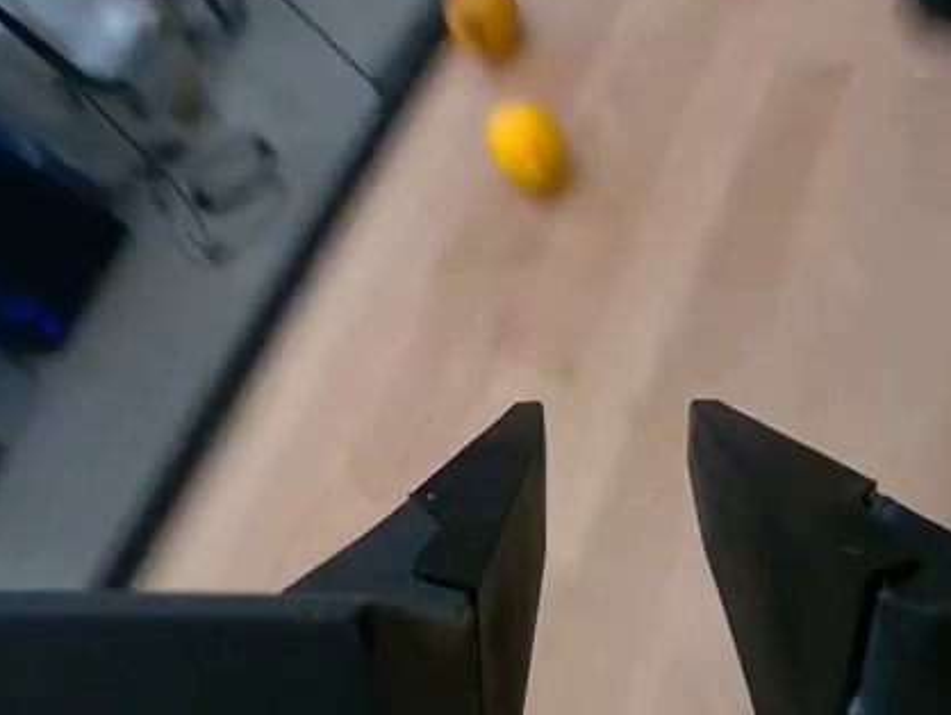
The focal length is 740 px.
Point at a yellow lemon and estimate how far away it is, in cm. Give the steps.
Location: (524, 133)
Edge pixels: (526, 103), (526, 190)
Size in the image = 190 − 103 = 87 px
Real size ≈ 5.9 cm
Depth = focal length × real size ÷ size in the image = 740 × 5.9 ÷ 87 = 50.2 cm
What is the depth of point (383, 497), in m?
0.457
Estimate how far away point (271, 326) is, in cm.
57.3
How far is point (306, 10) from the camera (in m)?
2.732
